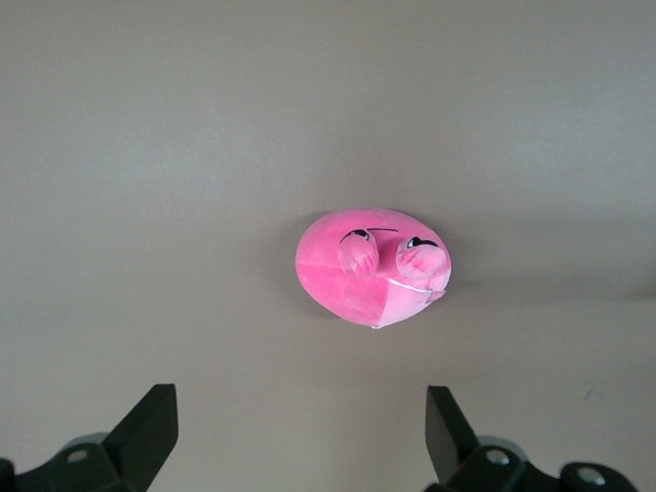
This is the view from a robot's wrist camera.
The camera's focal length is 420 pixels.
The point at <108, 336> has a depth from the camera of 62.0 centimeters.
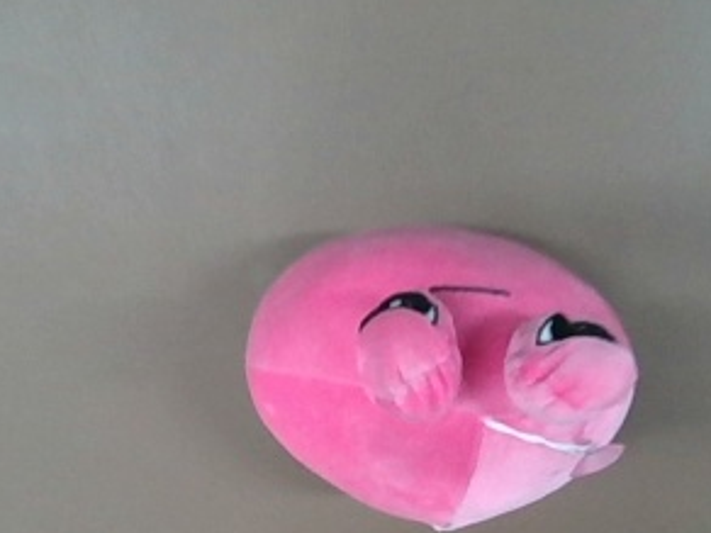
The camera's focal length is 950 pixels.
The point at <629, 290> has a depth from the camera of 53.8 centimeters.
